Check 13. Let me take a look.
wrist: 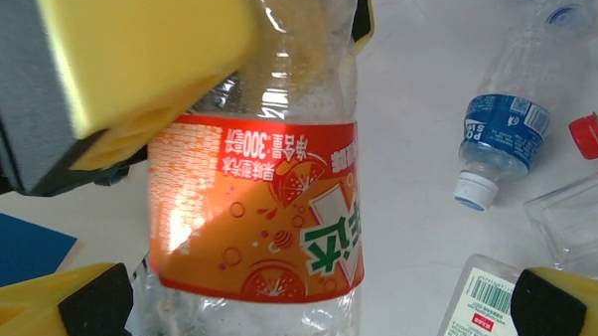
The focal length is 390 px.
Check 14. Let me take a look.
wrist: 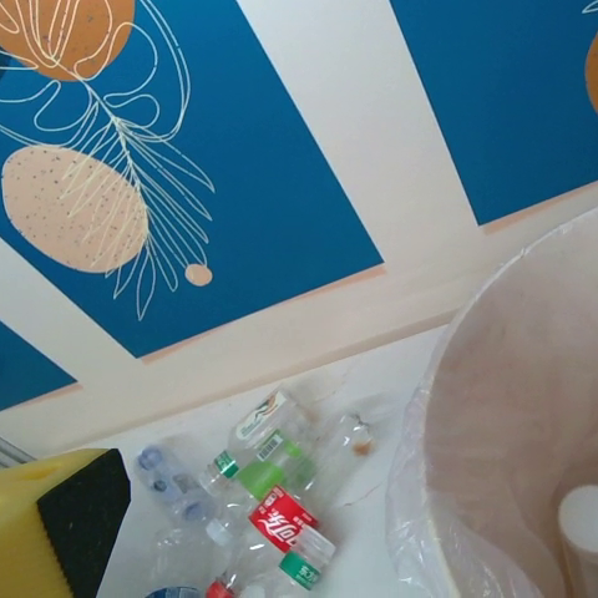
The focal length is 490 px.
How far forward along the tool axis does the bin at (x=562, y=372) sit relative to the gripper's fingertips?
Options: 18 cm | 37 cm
18 cm
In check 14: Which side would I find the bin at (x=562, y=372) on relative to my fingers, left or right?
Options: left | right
right
